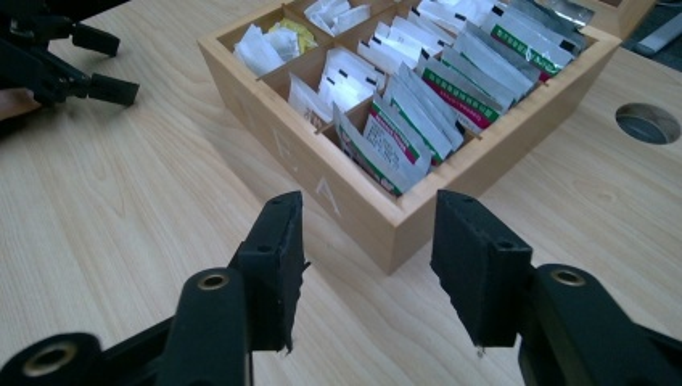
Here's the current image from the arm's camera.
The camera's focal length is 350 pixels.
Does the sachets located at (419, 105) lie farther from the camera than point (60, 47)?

No.

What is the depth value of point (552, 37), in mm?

Around 235 millimeters.

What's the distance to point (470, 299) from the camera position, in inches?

Around 3.1 inches.

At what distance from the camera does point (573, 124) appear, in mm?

Around 308 millimeters.

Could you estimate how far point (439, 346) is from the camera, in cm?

Around 21.7 centimeters.

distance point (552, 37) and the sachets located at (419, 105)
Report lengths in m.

Around 0.114 meters.

